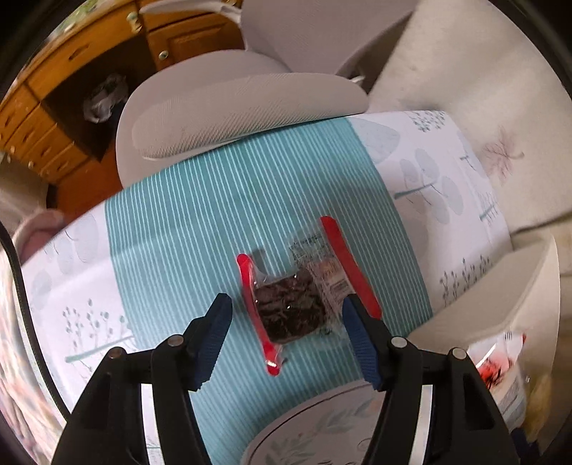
Question: how far away is the surface at column 418, row 219 from the surface at column 292, row 71
Answer: 41.2 centimetres

Question: Estimate the camera's range to the surface at column 292, row 71.
Answer: 36.9 centimetres

Question: Camera-to-surface at column 198, row 97 range?
Answer: 13.7 centimetres

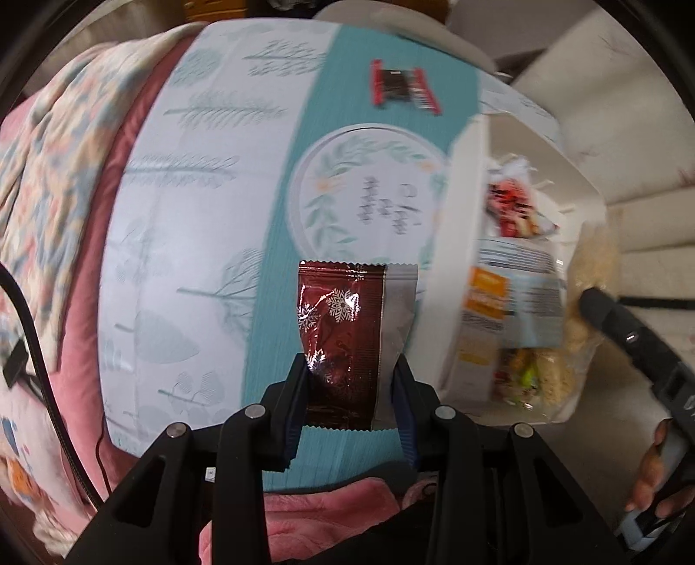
Question: how far away is the surface at column 335, row 497 from the surface at column 508, row 393
Answer: 24.4 centimetres

Question: Estimate the camera's range to the surface at column 308, row 95.
Answer: 25.2 centimetres

Question: Camera-to-surface at column 336, row 461 range?
Answer: 26.9 centimetres

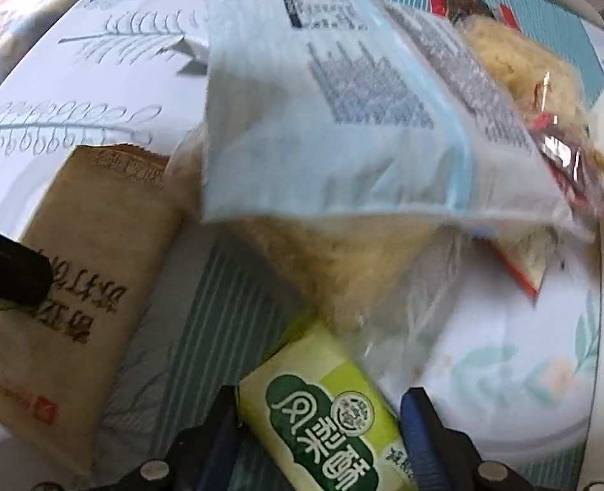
Question: how far away is the surface at column 232, row 377 from the surface at column 578, row 82
Answer: 24.4 centimetres

Question: Estimate the camera's range to the surface at column 257, row 342.
Answer: 13.2 centimetres

Question: Camera-to-surface at column 58, row 262 range?
Answer: 12.4 centimetres

